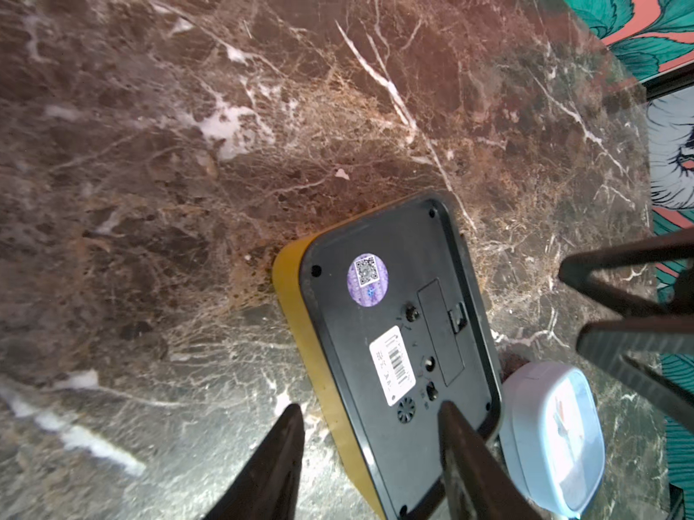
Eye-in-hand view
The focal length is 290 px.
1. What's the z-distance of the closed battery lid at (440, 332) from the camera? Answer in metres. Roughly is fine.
0.16m
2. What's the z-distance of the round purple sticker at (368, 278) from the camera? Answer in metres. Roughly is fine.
0.14m
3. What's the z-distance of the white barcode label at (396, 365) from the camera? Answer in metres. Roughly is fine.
0.14m
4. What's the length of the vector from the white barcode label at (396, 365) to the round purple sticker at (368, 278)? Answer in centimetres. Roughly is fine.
4cm
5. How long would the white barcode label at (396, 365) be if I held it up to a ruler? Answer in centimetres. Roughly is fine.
3cm
